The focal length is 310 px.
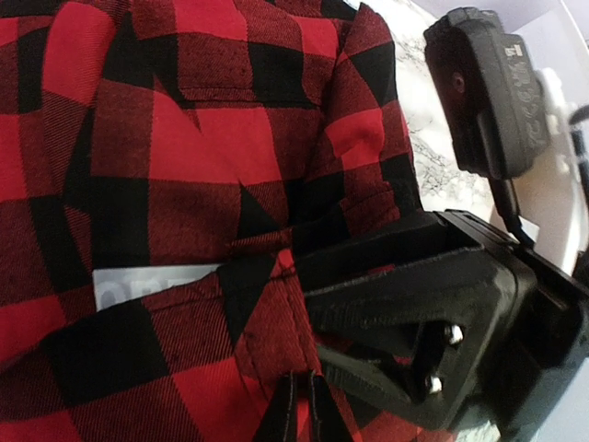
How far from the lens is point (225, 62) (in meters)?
0.130

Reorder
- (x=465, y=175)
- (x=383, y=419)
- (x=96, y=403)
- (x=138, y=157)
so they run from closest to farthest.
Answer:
1. (x=96, y=403)
2. (x=138, y=157)
3. (x=383, y=419)
4. (x=465, y=175)

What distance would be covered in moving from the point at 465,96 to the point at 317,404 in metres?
0.103

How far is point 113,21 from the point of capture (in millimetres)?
96

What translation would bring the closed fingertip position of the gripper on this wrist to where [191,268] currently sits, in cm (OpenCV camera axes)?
(-4.3, -3.7, 2.1)

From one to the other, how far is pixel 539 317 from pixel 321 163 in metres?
0.125

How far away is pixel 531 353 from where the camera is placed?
0.068 metres

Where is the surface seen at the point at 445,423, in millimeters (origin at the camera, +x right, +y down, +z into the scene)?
(51, 69, 86)

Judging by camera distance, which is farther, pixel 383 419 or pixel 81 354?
pixel 383 419

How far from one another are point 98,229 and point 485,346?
0.440 ft

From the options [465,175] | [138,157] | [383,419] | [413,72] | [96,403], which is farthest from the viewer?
[465,175]

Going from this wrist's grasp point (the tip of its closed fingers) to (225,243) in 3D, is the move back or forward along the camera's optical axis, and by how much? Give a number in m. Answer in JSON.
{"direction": "forward", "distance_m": 0.028}

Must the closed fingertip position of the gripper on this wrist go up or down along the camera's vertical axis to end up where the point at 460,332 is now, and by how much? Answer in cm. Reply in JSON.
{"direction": "up", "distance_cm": 2.1}

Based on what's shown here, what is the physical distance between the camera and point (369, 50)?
0.569ft

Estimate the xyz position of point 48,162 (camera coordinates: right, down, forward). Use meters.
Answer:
(-0.097, -0.025, 0.090)

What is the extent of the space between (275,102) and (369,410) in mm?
163

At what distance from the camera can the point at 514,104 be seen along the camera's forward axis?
69mm

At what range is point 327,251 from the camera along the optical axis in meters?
0.121

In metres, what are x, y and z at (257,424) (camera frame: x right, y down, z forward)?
(-0.015, 0.069, 0.093)

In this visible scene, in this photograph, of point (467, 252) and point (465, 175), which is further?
point (465, 175)

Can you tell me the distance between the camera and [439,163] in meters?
0.255

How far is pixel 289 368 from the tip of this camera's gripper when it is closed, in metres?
0.011

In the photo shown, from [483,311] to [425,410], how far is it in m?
0.043

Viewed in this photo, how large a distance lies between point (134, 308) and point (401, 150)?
0.172m

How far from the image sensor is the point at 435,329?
0.091 metres

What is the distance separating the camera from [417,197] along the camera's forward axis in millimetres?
197

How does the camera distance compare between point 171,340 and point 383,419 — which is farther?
point 383,419
